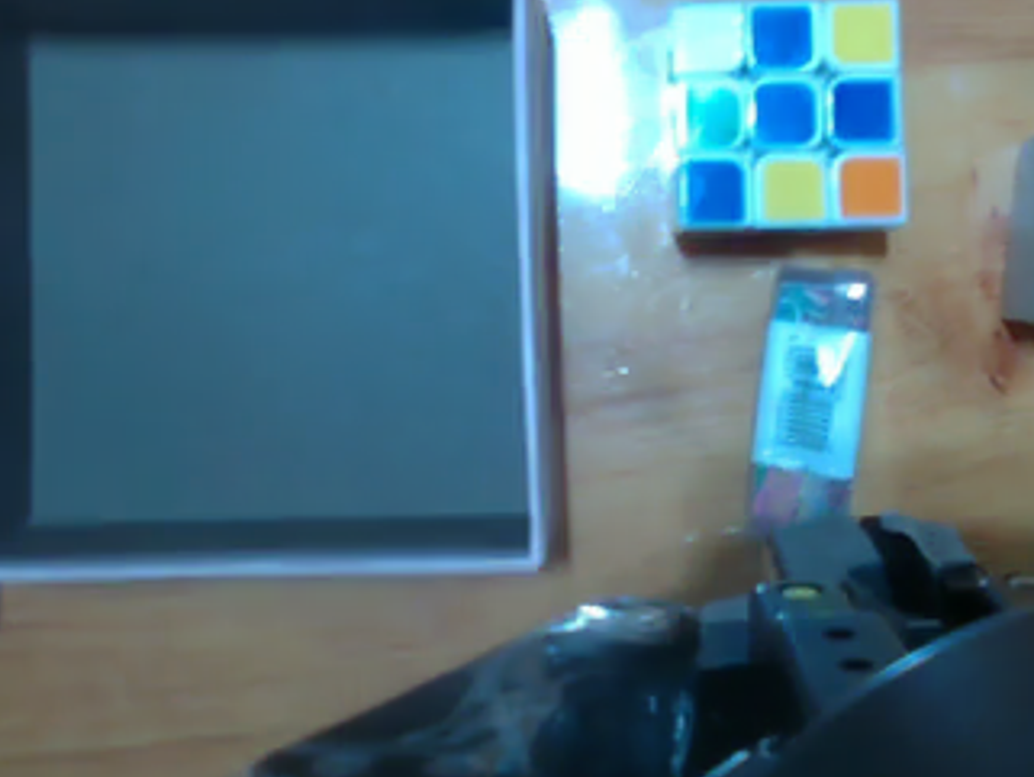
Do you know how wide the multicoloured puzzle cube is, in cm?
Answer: About 5.4 cm
